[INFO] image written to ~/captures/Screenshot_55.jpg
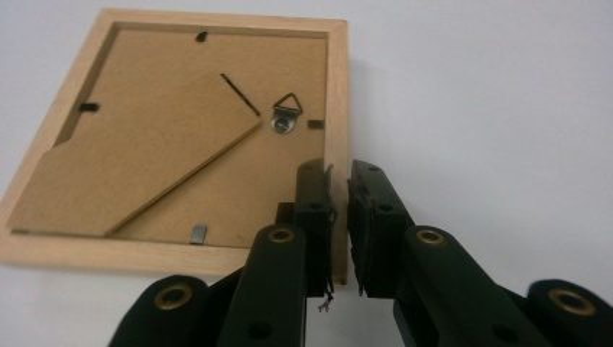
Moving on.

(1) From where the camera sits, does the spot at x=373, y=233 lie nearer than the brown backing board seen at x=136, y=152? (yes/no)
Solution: Yes.
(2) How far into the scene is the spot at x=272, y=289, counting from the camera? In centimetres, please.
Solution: Around 5.4 cm.
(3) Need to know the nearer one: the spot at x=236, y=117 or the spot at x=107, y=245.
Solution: The spot at x=107, y=245 is nearer.
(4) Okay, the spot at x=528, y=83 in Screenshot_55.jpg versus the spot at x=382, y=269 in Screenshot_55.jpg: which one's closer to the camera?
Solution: The spot at x=382, y=269 in Screenshot_55.jpg, I think.
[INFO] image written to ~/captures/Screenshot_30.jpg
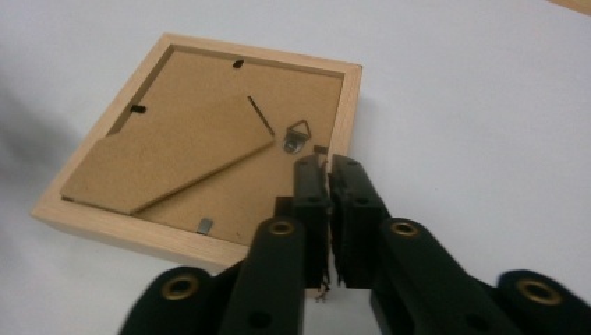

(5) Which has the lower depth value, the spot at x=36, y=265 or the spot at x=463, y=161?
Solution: The spot at x=36, y=265 is closer to the camera.
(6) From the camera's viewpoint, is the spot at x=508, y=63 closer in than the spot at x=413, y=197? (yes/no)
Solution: No.
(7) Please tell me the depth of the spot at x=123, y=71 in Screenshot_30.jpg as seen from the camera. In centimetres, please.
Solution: Roughly 20.2 cm.
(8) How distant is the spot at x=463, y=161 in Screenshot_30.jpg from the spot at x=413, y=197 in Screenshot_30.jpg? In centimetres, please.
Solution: That's roughly 4.0 cm.
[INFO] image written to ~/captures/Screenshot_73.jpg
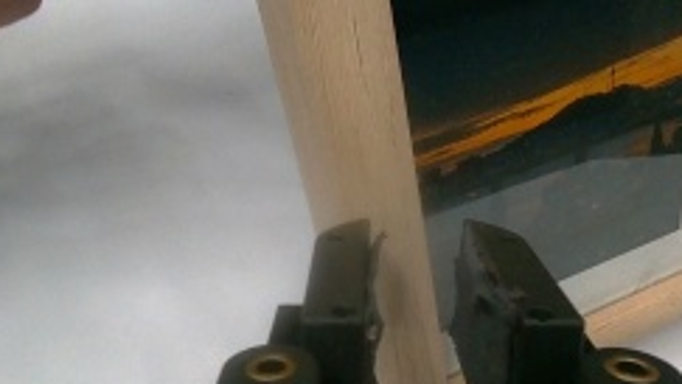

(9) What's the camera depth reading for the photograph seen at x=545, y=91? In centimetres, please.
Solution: Somewhere near 14.4 cm.
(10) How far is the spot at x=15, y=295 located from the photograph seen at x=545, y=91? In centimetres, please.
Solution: I get 16.8 cm.
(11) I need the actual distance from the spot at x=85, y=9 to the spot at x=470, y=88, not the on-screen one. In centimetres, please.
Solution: It comes to 23.7 cm.
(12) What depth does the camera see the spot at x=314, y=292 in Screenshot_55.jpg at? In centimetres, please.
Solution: 7.6 cm, roughly.
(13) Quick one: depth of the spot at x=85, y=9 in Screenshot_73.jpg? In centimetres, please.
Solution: Close to 30.6 cm.
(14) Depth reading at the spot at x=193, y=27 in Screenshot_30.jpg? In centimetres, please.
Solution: I'd estimate 22.8 cm.
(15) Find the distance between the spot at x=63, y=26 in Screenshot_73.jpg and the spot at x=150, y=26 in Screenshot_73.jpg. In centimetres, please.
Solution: 4.2 cm or so.
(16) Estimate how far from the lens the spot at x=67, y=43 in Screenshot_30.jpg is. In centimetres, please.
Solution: It's 21.5 cm away.
